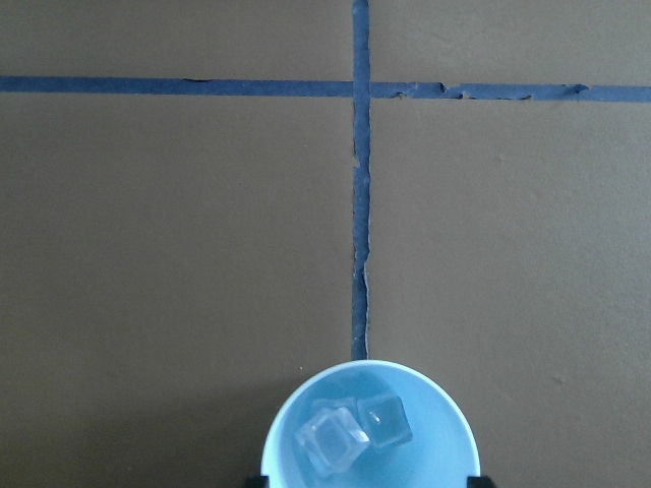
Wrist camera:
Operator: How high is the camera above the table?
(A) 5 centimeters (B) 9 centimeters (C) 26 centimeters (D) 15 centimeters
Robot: C
